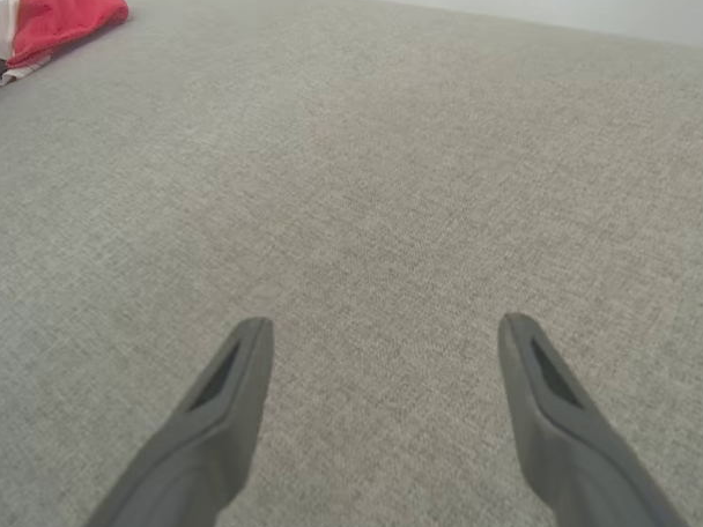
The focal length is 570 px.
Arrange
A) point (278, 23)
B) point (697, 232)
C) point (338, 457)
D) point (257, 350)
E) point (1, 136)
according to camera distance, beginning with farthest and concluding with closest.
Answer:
point (278, 23)
point (1, 136)
point (697, 232)
point (338, 457)
point (257, 350)

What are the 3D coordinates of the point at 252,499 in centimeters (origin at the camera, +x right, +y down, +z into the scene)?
(-2.1, 5.1, 12.1)

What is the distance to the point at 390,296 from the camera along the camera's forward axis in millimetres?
154

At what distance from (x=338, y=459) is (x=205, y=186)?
0.407 feet

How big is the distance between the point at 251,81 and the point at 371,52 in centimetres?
5.8

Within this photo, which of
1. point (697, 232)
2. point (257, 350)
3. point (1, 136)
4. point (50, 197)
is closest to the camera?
point (257, 350)

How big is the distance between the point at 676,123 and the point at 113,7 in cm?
36.3

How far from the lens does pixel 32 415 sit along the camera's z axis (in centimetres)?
15.4

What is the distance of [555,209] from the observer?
0.167 meters

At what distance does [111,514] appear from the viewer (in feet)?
0.229

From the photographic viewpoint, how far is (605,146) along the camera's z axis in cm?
18.8

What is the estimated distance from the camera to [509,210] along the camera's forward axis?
170 millimetres

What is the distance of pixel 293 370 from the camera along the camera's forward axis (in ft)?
0.469

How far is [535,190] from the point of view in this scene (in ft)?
0.577

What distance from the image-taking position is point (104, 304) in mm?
178

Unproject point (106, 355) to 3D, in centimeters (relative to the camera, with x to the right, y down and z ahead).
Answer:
(-6.8, 2.6, 16.3)

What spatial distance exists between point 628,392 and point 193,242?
5.41 inches

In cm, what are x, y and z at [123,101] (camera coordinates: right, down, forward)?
(-10.8, -7.7, 28.7)

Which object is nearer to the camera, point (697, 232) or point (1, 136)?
point (697, 232)

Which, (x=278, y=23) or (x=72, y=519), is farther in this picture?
(x=278, y=23)

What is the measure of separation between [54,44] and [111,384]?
0.298 meters

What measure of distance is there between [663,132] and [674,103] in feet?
0.079

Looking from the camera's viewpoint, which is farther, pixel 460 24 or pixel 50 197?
pixel 460 24
